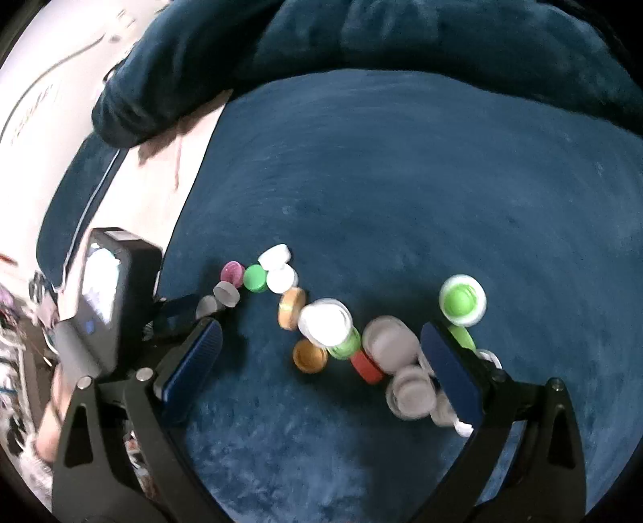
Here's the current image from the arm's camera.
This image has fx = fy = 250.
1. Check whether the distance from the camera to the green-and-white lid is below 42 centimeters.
Yes.
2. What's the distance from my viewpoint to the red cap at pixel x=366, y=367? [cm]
18.2 centimeters, roughly.
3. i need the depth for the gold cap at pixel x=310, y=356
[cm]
Roughly 20.3 centimeters from the viewpoint.
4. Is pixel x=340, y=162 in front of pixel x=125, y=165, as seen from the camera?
Yes.
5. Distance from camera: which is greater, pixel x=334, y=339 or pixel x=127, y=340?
pixel x=334, y=339
